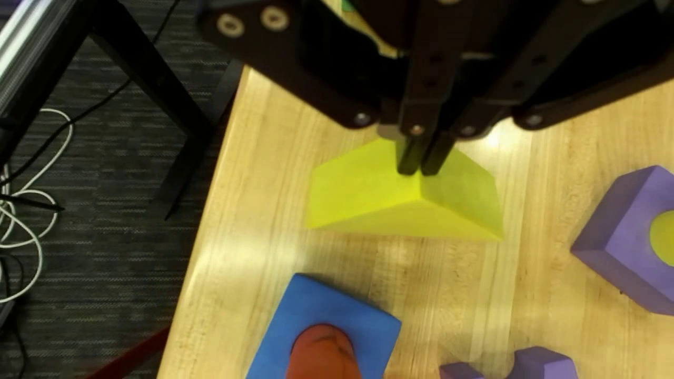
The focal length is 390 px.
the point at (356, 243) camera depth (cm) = 30
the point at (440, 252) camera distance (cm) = 31
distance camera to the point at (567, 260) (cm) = 31
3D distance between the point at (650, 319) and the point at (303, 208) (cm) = 29
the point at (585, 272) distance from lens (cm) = 31
